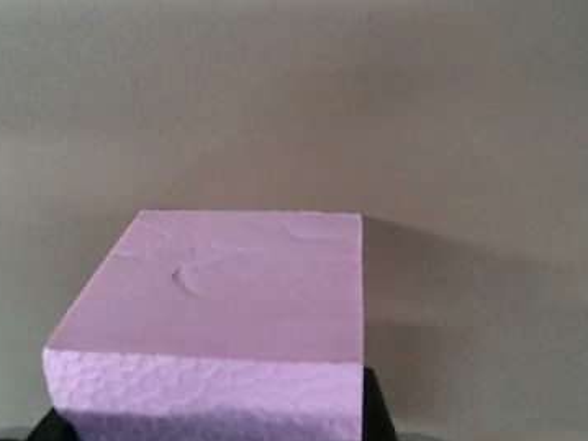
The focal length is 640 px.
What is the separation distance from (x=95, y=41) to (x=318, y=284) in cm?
7.9

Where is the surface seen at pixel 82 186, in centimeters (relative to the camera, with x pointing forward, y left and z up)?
(16.9, 5.7, 0.9)

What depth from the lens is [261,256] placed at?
144 millimetres

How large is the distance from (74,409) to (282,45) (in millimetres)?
88

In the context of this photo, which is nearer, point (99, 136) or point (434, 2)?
point (434, 2)

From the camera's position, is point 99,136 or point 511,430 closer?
point 99,136

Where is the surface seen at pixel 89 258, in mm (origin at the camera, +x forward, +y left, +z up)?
(181, 59, -11)

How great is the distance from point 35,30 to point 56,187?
43 millimetres

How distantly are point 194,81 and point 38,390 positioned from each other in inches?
4.84

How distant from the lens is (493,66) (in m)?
0.138

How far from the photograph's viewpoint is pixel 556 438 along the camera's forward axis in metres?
0.185

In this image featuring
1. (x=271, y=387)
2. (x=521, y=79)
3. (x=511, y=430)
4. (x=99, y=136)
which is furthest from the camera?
(x=511, y=430)

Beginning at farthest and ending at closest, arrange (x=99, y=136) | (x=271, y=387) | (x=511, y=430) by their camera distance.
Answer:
(x=511, y=430), (x=99, y=136), (x=271, y=387)

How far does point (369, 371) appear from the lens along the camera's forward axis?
0.157m

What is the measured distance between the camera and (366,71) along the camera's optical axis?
0.470 ft

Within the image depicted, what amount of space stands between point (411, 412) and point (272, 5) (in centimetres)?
12.1

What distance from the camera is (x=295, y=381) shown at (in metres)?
0.114

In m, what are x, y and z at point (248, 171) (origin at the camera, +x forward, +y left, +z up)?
(0.160, 0.012, 0.013)

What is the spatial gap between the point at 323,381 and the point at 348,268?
32 millimetres

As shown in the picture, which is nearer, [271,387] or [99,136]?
[271,387]

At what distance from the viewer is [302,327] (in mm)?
121

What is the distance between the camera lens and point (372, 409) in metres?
0.138

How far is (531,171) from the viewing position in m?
0.148
